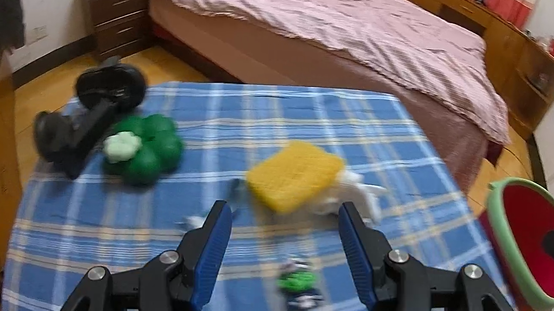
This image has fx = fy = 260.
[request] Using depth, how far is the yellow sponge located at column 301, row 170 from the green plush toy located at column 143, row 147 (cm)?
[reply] 16.0cm
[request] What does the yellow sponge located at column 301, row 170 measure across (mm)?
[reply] 77mm
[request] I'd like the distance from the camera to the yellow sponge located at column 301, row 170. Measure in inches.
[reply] 9.4in
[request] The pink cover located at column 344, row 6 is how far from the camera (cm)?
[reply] 117.7cm
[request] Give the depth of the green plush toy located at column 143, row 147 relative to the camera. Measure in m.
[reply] 0.235m
